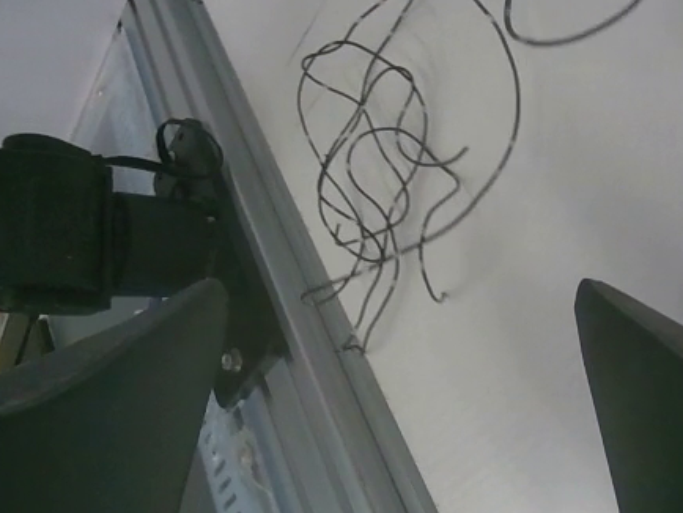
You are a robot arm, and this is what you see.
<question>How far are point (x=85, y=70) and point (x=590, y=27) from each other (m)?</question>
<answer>0.55 metres</answer>
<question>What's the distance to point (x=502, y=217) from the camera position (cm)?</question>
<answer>23 centimetres</answer>
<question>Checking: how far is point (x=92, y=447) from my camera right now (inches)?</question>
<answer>4 inches</answer>
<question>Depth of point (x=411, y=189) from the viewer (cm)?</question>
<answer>27 centimetres</answer>
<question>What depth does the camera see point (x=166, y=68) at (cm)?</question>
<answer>50 centimetres</answer>
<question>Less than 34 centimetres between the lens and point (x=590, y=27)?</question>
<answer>yep</answer>
